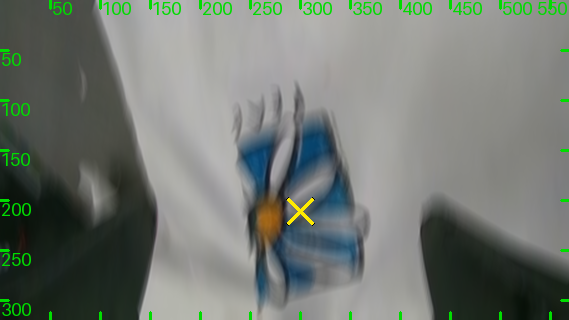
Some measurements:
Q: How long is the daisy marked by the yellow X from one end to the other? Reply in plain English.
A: close to 7.0 cm
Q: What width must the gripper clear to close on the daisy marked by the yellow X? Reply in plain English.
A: My estimate is 4.9 cm.
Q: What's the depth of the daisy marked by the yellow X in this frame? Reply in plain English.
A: It's 23.8 cm away.
